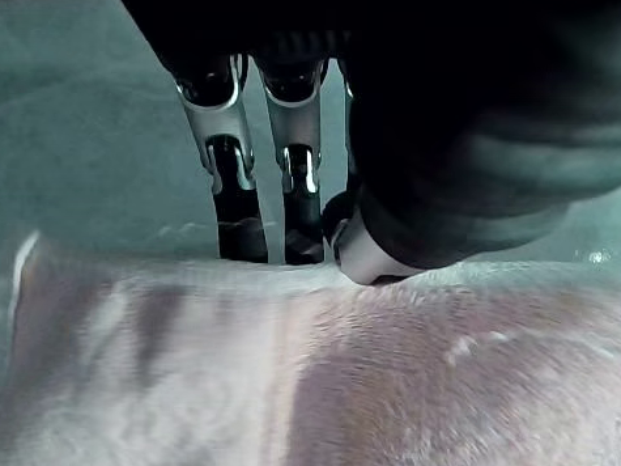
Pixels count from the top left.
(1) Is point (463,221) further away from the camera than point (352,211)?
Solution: no
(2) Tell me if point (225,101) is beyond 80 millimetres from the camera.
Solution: yes
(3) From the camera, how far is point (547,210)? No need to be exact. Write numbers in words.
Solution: seventy-two millimetres
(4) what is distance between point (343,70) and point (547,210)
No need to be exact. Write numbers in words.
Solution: fifty millimetres
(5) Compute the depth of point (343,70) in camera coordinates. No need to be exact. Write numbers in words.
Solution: eighty-one millimetres
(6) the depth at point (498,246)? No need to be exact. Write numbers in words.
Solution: eighty-three millimetres
